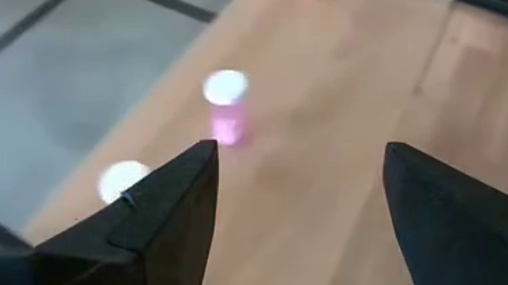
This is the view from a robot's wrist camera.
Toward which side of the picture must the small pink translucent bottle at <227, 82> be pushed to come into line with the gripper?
right
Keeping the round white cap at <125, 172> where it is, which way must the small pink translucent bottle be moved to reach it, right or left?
left
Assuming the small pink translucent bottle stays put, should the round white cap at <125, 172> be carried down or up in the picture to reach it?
up
